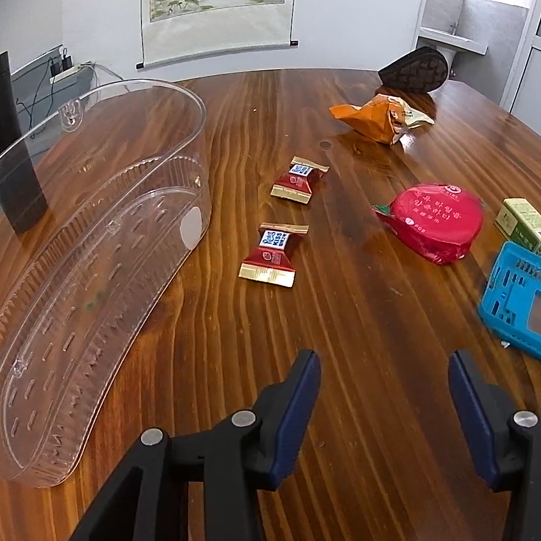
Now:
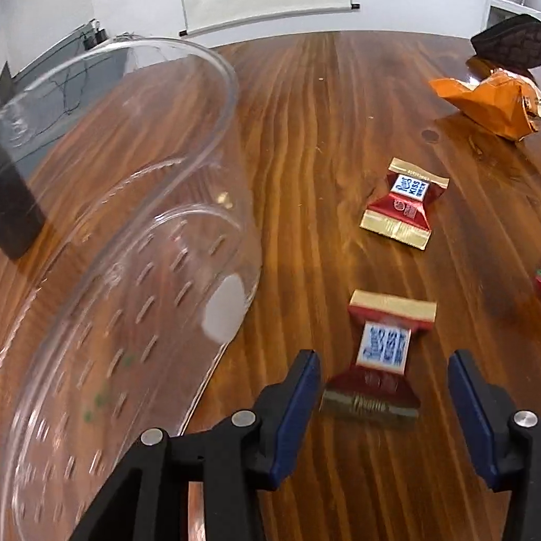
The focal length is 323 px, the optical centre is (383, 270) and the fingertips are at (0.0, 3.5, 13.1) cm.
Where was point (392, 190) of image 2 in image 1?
[289, 172]
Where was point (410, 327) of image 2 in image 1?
[289, 232]
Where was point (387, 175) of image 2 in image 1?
[289, 167]
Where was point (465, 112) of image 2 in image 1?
[356, 129]
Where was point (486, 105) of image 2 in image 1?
[367, 120]
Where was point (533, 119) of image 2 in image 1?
[400, 126]
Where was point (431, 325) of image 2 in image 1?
[302, 235]
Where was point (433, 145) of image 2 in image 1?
[326, 150]
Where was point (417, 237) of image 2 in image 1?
[302, 197]
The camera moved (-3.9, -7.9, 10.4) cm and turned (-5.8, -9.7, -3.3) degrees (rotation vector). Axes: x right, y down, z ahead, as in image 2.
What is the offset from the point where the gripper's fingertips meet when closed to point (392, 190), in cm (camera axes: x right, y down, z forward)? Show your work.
In image 1: (289, 172)
Lens distortion: too large to triangulate
Depth by eye ≈ 17.9 cm
Right of the camera ≈ 0.5 cm
Down from the camera ≈ -4.6 cm
From the fingertips = (right, down, depth) - fingertips = (0.5, -4.6, 17.9) - (0.0, 3.5, 13.1) = (0.5, -8.1, 4.8) cm
Between the fingers? no
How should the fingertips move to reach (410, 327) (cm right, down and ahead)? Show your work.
In image 1: (289, 232)
Lens distortion: small
With the camera's turn undone = (289, 232) rotated by (5.8, 9.7, 3.3) degrees = (348, 196)
Shift in y = 196 - 327 = -131 px
Pixels from centre = 196 - 270 = -74 px
Depth = (focal length * move down - pixels from centre * move ahead) / shift = (323 * (-7.9) - (-74) * 10.4) / (-131) = (-2551.7 - (-769.6)) / (-131) = -1782.1 / (-131) = 13.6 cm
Right of the camera = (x - centre x) * depth / focal length = (410 - 383) * 13.6 / 323 = 1.1 cm
Down from the camera = (y - centre y) * depth / focal length = (327 - 270) * 13.6 / 323 = 2.4 cm
From the fingertips = (right, down, depth) - fingertips = (1.1, 2.4, 13.6) - (0.0, 3.5, 13.1) = (1.1, -1.1, 0.5) cm
Between the fingers? maybe
